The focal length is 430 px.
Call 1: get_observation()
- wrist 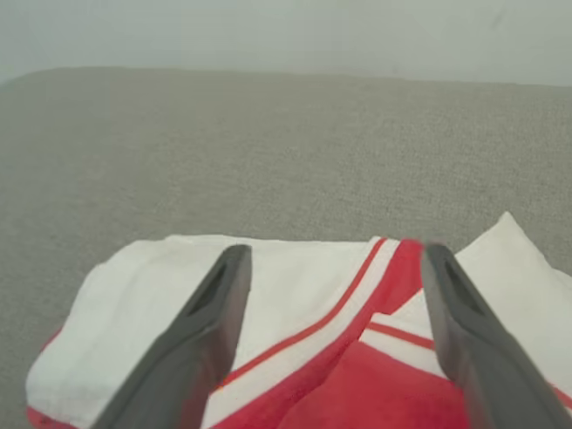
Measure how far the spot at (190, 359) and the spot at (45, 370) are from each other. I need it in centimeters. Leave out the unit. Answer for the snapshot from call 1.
13.6
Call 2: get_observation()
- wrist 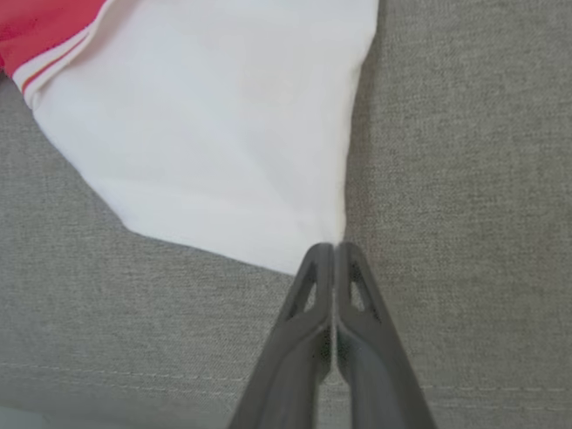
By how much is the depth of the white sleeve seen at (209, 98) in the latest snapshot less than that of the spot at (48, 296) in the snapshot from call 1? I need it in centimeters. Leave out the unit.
11.6
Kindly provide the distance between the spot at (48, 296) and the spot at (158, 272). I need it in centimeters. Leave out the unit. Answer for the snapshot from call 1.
10.4
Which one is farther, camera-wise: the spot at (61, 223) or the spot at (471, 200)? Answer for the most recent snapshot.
spot at (61, 223)
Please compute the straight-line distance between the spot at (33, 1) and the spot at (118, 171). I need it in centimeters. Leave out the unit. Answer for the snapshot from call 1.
58.2
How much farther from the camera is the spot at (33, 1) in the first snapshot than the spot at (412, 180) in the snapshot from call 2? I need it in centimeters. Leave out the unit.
61.1
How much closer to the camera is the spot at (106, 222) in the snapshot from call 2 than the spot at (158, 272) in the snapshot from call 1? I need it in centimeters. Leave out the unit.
3.1
